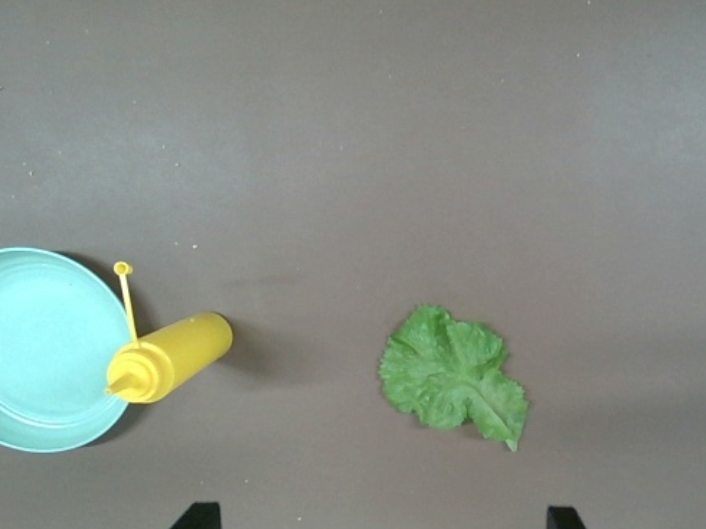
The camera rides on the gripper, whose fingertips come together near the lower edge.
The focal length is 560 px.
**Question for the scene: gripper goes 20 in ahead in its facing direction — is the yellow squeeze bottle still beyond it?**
no

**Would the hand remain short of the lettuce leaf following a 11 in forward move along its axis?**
yes

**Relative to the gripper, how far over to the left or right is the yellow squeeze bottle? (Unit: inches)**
left by 7.1 in

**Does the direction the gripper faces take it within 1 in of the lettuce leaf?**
no

